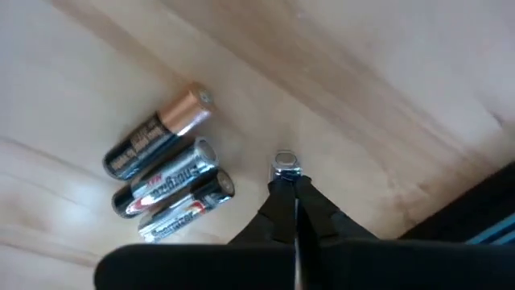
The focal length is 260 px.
How far should the hand move laterally to line up with the copper-topped battery at (188, 109)? Answer in centimetres. -> 3.4 centimetres to the left
Wrist camera view: which way, up or down, to aim the gripper at the copper-topped battery at (188, 109)? -> up
